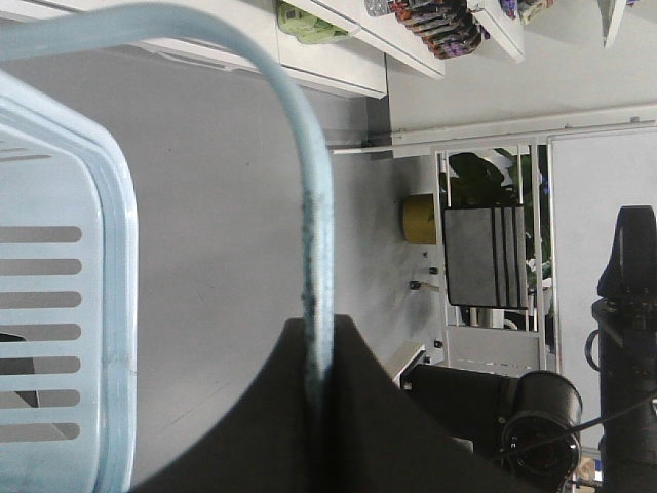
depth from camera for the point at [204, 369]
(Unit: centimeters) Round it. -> approx. 137 cm
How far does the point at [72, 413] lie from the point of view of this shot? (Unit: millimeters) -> approx. 279 mm
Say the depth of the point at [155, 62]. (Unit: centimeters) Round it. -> approx. 126 cm
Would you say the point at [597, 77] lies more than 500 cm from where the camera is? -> no
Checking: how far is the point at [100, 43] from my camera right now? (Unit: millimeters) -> approx. 172 mm
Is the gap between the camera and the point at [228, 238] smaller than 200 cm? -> yes
